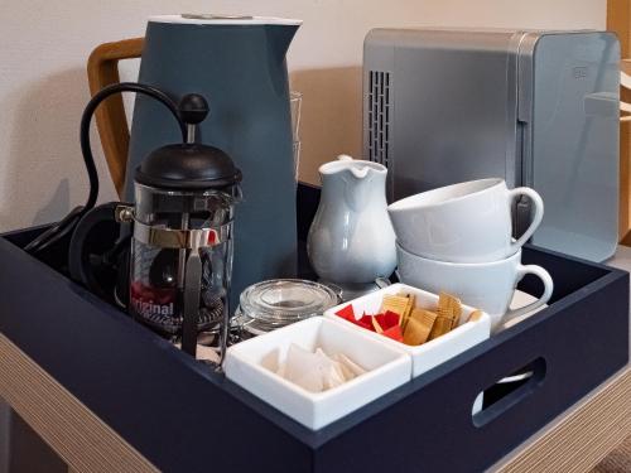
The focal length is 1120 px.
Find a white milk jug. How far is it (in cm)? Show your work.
Position in the image: (352, 225)
Edges: (351, 284), (352, 159)
Apparent size = sqrt((352 - 351)^2 + (284 - 159)^2) = 125 px
Physical size: about 10.1 cm
Depth = focal length * physical size / apparent size = 1120 * 10.1 / 125 = 90.5 cm
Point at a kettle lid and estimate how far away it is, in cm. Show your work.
Position in the image: (224, 20)
Edges: (149, 18), (302, 22)
Apparent size = sqrt((302 - 149)^2 + (22 - 18)^2) = 153 px
Physical size: about 11.7 cm
Depth = focal length * physical size / apparent size = 1120 * 11.7 / 153 = 85.6 cm
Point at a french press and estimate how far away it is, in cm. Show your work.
Position in the image: (159, 230)
Edges: (154, 88), (164, 336)
Apparent size = sqrt((164 - 154)^2 + (336 - 88)^2) = 248 px
Physical size: about 17.7 cm
Depth = focal length * physical size / apparent size = 1120 * 17.7 / 248 = 79.9 cm
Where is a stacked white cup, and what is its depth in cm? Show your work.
Position in the image: (467, 245)
Edges: (393, 203), (552, 291)
Apparent size = sqrt((552 - 393)^2 + (291 - 203)^2) = 182 px
Physical size: about 13.3 cm
Depth = focal length * physical size / apparent size = 1120 * 13.3 / 182 = 81.8 cm
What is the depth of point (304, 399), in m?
0.65
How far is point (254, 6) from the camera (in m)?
1.14
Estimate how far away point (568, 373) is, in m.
0.81
